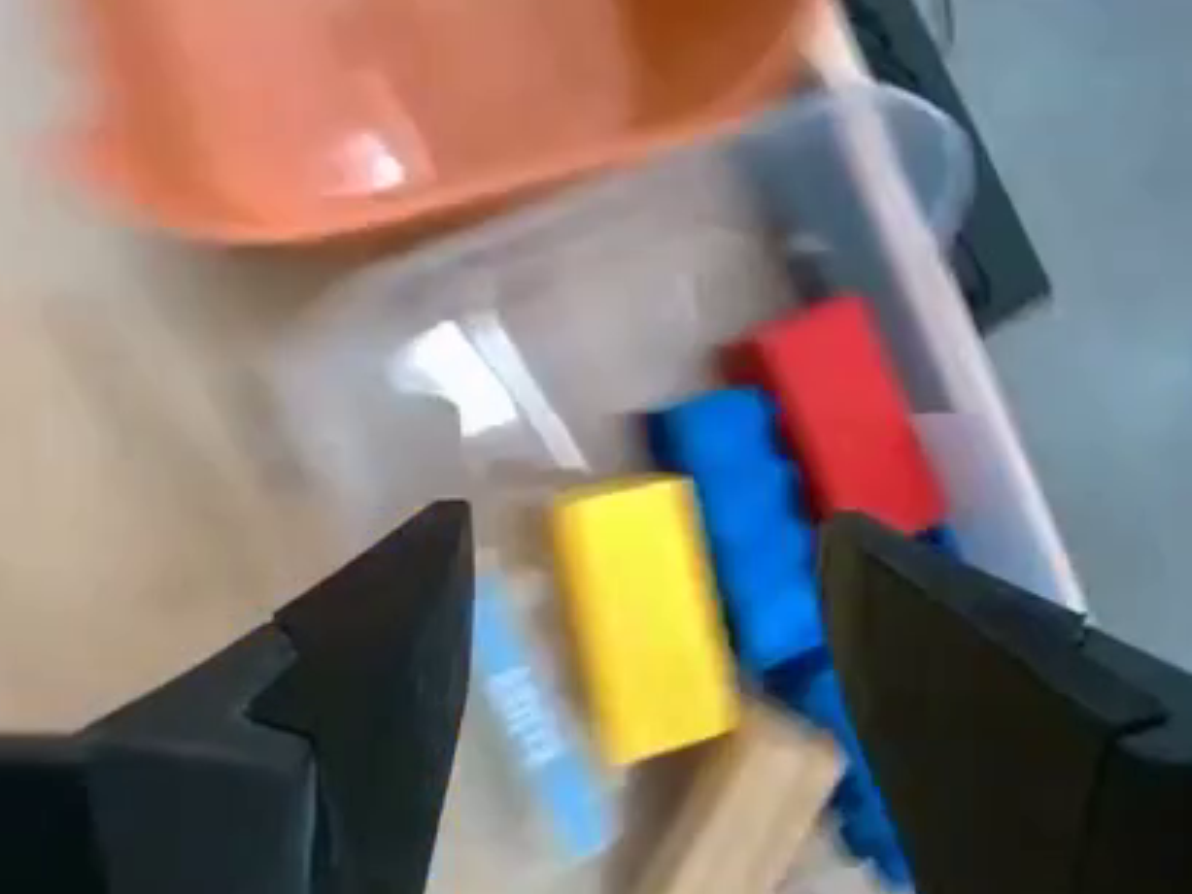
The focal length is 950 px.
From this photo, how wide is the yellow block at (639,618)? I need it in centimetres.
~3.4 centimetres
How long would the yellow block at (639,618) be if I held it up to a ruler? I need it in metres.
~0.062 metres
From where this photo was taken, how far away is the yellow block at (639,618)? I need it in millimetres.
~208 millimetres
